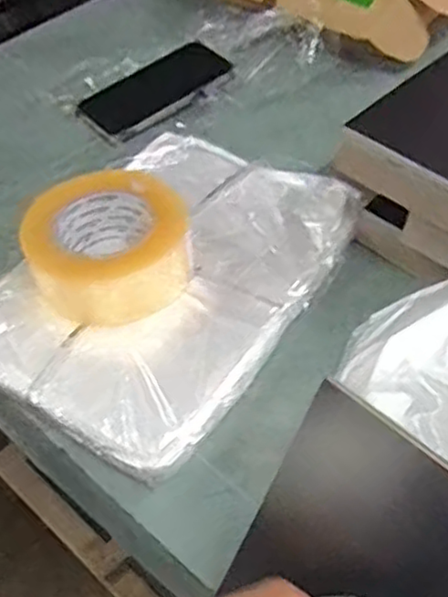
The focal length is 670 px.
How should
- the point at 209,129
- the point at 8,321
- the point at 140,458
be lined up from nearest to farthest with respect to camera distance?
1. the point at 140,458
2. the point at 8,321
3. the point at 209,129

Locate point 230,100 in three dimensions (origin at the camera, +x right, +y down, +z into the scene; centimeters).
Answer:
(0.8, -21.4, 78.4)

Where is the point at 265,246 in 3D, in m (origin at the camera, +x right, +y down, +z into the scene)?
(0.037, -0.042, 0.604)

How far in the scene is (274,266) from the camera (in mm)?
584

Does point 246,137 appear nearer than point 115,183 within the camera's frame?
No

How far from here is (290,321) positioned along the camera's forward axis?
0.55 metres

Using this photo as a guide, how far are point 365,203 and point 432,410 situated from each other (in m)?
0.23

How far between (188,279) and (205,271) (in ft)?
0.06

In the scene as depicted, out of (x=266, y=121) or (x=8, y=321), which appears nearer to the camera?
(x=8, y=321)

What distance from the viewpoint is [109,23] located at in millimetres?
943

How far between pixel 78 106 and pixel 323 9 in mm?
295

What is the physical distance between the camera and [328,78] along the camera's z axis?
0.79 meters

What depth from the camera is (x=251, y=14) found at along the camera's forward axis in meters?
0.82

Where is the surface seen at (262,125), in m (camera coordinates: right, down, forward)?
(0.043, -0.185, 0.770)

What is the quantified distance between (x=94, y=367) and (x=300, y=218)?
235mm

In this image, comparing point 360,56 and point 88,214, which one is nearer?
point 88,214

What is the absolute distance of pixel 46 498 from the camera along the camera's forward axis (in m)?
1.25

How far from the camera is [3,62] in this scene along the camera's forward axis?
3.009 ft

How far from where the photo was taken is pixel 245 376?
51.3cm

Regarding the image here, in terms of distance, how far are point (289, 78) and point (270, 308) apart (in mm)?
352

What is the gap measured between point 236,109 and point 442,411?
0.46 meters

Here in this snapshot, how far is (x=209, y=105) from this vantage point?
2.553ft

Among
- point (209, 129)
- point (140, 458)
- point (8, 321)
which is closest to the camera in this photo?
point (140, 458)
